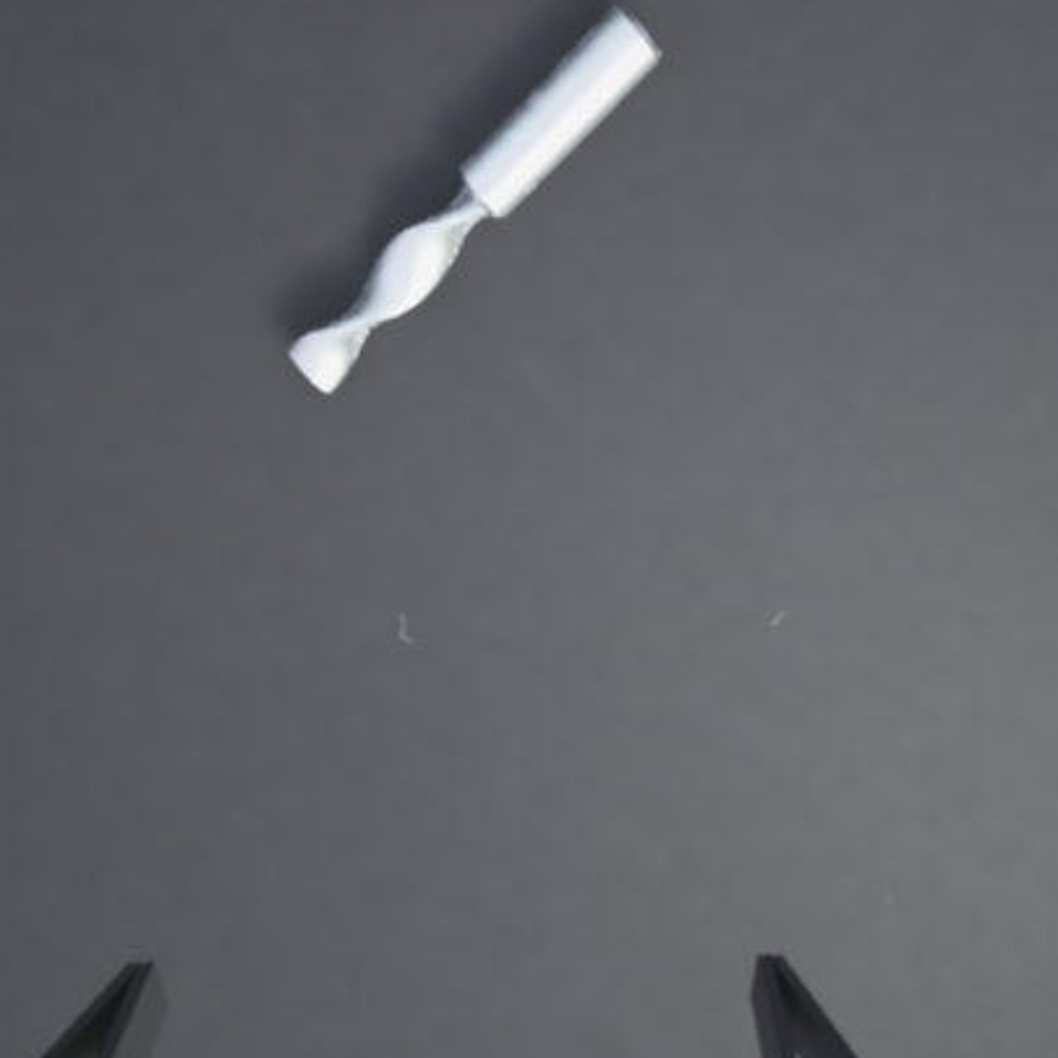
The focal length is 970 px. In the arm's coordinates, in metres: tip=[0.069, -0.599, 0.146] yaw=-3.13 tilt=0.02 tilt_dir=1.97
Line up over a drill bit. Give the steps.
Drill bit: pixel (489, 184)
Where the gripper would land: (494, 523)
Gap right in the image ~ 0.002 m
Gap up in the image ~ 0.067 m
Image right, in the arm's axes = (cos(yaw), sin(yaw)) = (cos(-3.13), sin(-3.13)) = (-1.000, -0.012)
Image up, in the arm's axes = (-sin(yaw), cos(yaw)) = (0.012, -1.000)
Move = gap right * image right + gap up * image up = 0.002 * (-1.000, -0.012) + 0.067 * (0.012, -1.000) = (-0.001, -0.067) m
Goal = tip + move = (0.069, -0.599) + (-0.001, -0.067) = (0.068, -0.666) m
Length of the move = sqrt((-0.001)**2 + (-0.067)**2) = 0.067 m
Lined up before the move (within 0.02 m)? 0.067 >= 0.02, so no
